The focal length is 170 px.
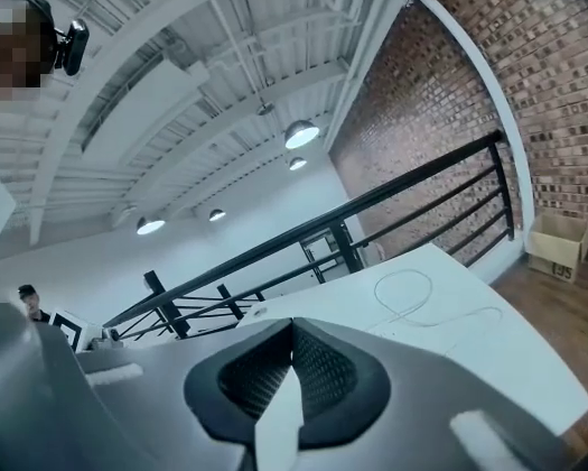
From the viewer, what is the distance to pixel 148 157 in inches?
83.15

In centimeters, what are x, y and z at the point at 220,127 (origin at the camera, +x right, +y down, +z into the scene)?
(-111.7, -163.0, 218.1)

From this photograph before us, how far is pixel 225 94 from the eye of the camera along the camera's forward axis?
72.90 inches

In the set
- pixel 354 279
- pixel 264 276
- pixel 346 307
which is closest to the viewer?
pixel 346 307

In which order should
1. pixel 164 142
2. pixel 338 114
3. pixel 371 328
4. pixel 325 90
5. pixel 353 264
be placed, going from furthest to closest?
pixel 338 114 > pixel 325 90 > pixel 164 142 > pixel 353 264 > pixel 371 328

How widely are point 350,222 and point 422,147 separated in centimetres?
422.0

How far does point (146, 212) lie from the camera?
3722 mm

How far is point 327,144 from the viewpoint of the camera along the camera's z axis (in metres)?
4.77

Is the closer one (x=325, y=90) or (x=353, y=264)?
(x=353, y=264)

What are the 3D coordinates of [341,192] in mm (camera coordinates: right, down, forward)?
(1615, -1485, 5594)

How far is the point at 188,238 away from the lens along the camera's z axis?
523.0 centimetres

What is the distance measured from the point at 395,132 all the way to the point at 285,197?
4157 millimetres

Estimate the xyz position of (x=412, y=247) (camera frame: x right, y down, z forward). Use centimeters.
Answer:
(68.5, 6.8, 85.7)

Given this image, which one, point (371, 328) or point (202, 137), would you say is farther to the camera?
point (202, 137)

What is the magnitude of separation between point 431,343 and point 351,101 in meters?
3.46

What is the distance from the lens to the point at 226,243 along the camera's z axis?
592.2 cm

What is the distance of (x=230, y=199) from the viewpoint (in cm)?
574.8

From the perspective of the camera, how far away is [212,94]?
1716mm

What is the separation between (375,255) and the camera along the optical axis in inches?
199.92

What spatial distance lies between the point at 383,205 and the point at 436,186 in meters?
1.74

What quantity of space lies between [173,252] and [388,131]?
19.161ft

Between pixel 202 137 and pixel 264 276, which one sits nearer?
pixel 202 137

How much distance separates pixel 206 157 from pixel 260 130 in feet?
4.25
